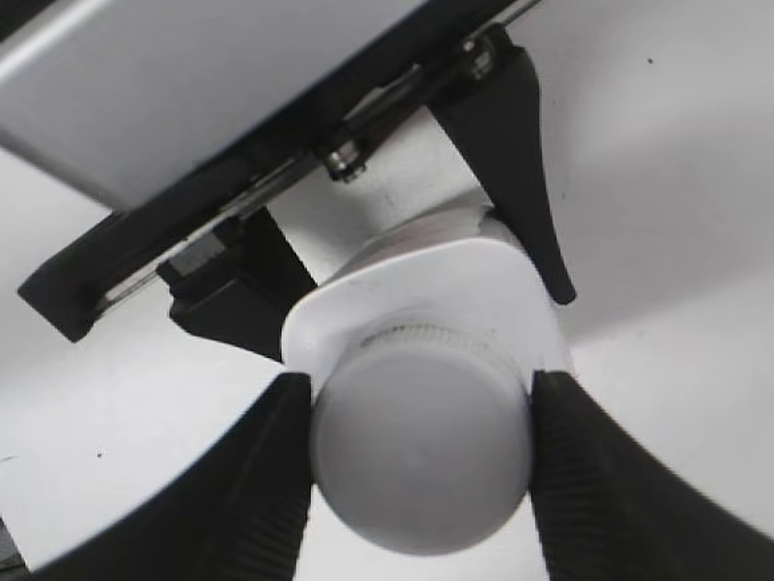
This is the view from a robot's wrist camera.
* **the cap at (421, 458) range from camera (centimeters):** 9.8
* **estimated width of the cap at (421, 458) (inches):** 1.3
